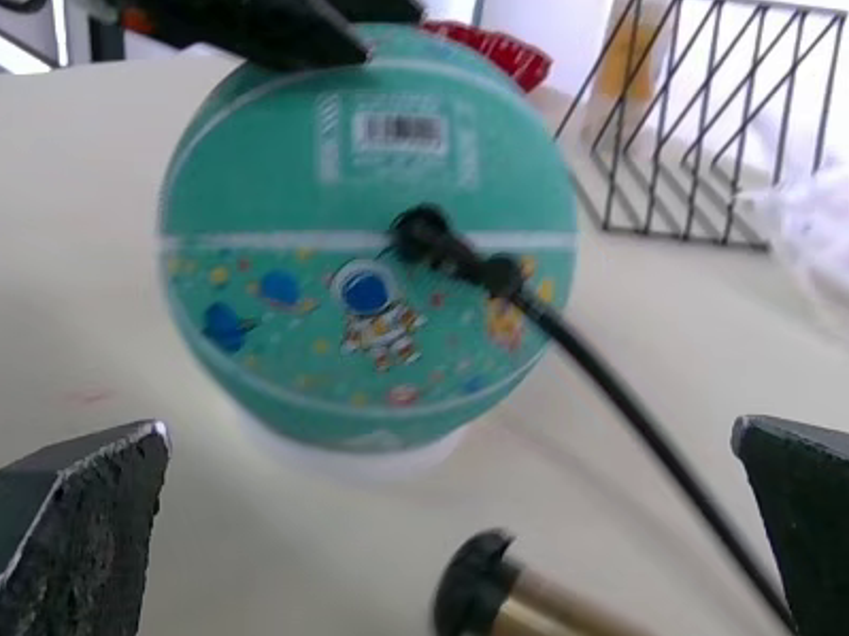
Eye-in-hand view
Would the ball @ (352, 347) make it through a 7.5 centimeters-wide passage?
no
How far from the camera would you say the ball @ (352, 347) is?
roughly 287 millimeters
